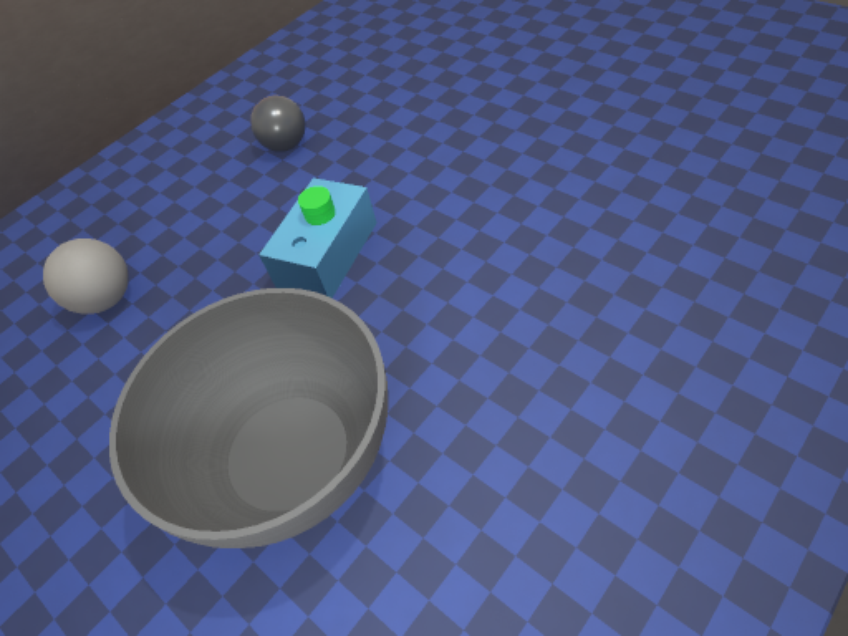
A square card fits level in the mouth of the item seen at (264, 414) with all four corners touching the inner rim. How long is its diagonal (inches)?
7 inches.

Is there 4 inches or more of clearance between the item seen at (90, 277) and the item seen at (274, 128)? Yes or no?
Yes.

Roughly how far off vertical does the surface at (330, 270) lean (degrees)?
0°.

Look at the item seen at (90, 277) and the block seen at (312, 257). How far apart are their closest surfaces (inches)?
5 inches.

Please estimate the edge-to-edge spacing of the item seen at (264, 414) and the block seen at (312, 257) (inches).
2 inches.

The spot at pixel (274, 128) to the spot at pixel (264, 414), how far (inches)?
12 inches.

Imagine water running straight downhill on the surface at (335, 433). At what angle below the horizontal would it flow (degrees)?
1°.

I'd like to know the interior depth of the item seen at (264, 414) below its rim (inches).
3 inches.

